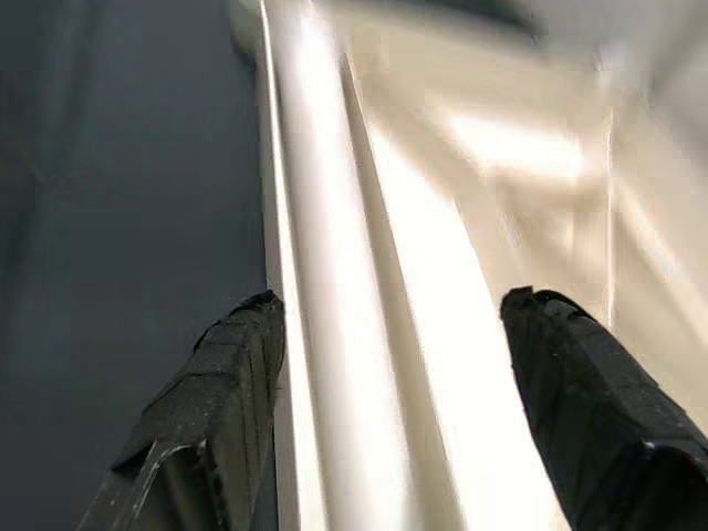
### What's the straight distance from the surface at [637, 391] over to the surface at [530, 352]? Reply in plain English.
About 1.0 inches apart.

### How much distance separates the camera from the surface at [581, 316]? Reply in plain English.
I'd estimate 3.3 inches.

### How much further from the camera does the surface at [73, 90] appear to be than the surface at [637, 391]? Reply in plain English.
It's 7.7 inches deeper.

### From the viewpoint of this shot, is the surface at [530, 352] under 2 inches away? (Y/N)
N

### How far is the surface at [180, 438] from me, looking through this camera? Reply in plain English.
Maybe 2.4 inches.

### From this vantage point, how far off is the surface at [217, 351]? Reply in plain English.
Maybe 3.0 inches.

### Estimate the real-world distance between the surface at [73, 90] and the surface at [689, 506]. Reply in plain English.
Estimated: 12.4 inches.

